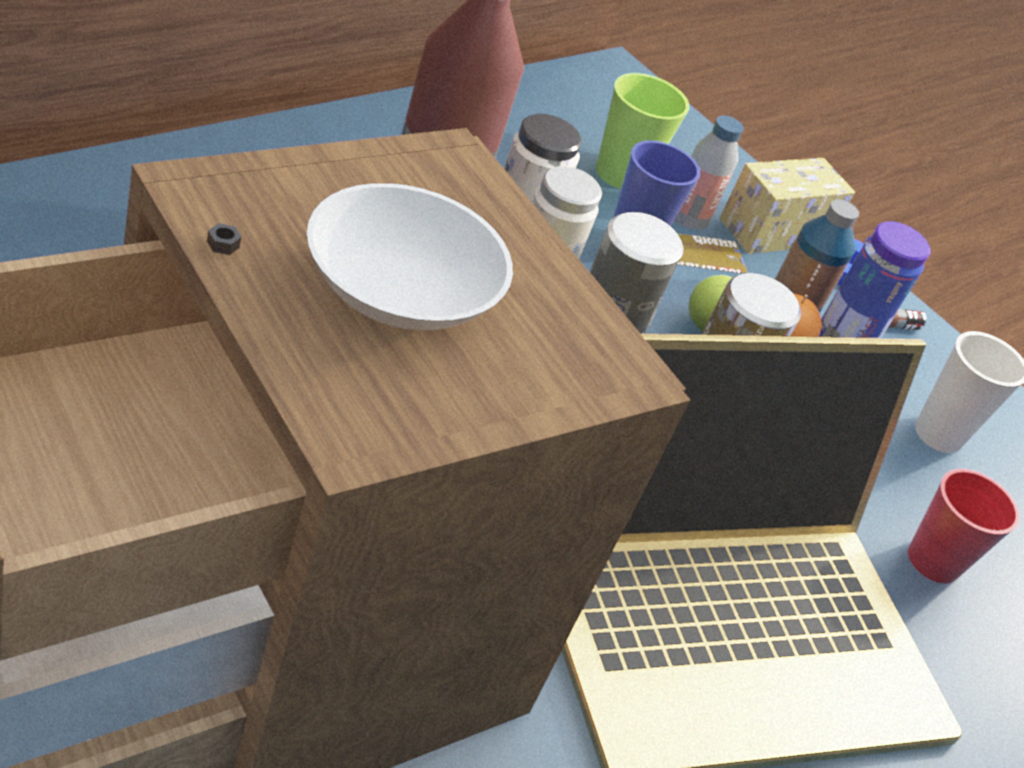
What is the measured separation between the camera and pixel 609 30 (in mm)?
1779

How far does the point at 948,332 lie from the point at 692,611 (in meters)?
0.578

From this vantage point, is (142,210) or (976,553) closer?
(142,210)

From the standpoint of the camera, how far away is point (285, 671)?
75.7 cm

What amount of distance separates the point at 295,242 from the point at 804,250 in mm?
743

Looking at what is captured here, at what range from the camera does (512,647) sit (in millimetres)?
895

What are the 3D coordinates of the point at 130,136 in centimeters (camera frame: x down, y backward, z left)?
(-25.1, -138.8, 38.7)

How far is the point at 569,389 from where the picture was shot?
2.484ft

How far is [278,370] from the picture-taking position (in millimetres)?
706

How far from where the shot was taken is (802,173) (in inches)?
59.13

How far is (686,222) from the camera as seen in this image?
1.501 metres

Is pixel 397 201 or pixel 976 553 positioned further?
pixel 976 553

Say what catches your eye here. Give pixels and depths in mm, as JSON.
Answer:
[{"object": "cup", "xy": [969, 391], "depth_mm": 1285}]

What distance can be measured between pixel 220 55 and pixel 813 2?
308.3 cm

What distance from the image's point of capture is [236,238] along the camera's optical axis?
2.486 feet

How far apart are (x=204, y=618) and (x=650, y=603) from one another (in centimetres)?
39.3

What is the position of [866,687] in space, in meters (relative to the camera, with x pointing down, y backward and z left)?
(0.241, -1.085, -0.281)

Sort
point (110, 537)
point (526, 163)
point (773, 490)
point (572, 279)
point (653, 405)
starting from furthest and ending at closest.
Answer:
point (526, 163), point (773, 490), point (572, 279), point (653, 405), point (110, 537)
